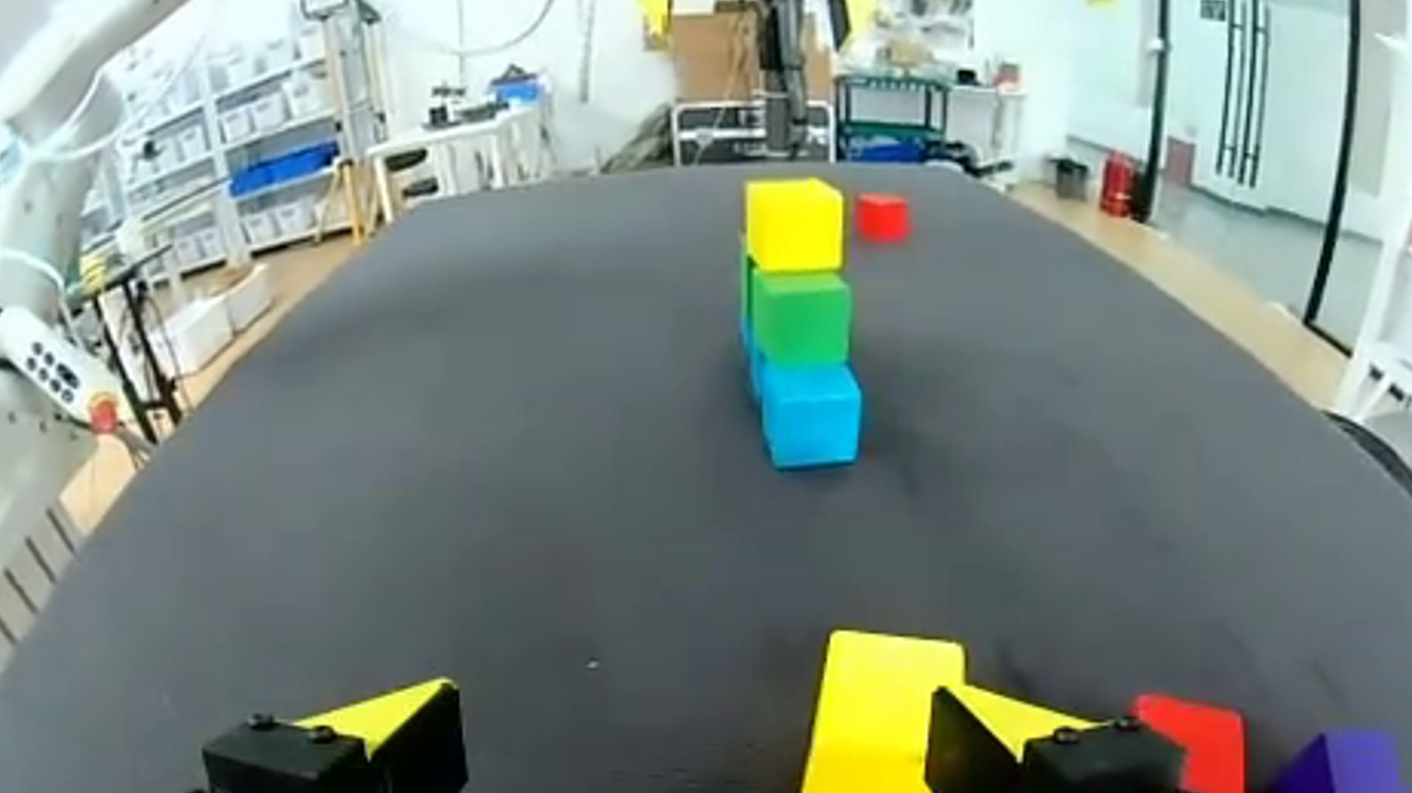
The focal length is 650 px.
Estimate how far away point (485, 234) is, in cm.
52.7
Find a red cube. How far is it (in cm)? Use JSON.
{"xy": [877, 212], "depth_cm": 45.2}
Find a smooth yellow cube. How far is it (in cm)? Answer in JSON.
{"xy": [877, 684], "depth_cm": 12.2}
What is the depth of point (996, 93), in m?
3.756
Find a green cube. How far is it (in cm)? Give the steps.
Location: (804, 310)
Opposite edges: (800, 274), (800, 365)
Size in pixels = 365 - 274 = 91 px
Real size: about 3.3 cm
Depth = focal length * real size / size in pixels = 650 * 3.3 / 91 = 23.6 cm
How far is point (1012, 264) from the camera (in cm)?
42.4
